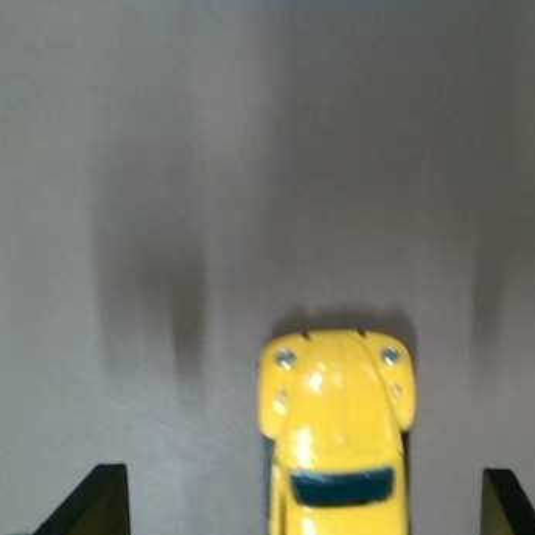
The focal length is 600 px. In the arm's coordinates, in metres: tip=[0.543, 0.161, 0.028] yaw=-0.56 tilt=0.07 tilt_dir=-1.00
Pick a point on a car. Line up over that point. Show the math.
Car: pixel (333, 503)
Going straight down, the gripper lands at: (310, 471)
Offset right in the image ≈ 0.006 m
Offset up in the image ≈ -0.009 m
Image right, in the arm's axes = (cos(yaw), sin(yaw)) = (cos(-0.56), sin(-0.56)) = (0.847, -0.531)
Image up, in the arm's axes = (-sin(yaw), cos(yaw)) = (0.531, 0.847)
Move = offset right · image right + offset up · image up = 0.006 · (0.847, -0.531) + (-0.009) · (0.531, 0.847) = (0.000, -0.011) m
Target = tip + move = (0.543, 0.161) + (0.000, -0.011) = (0.543, 0.150) m
Distance to move = √(0.000² + (-0.011)²) = 0.011 m
Already lined up (within 0.02 m)? 0.011 < 0.02, so yes
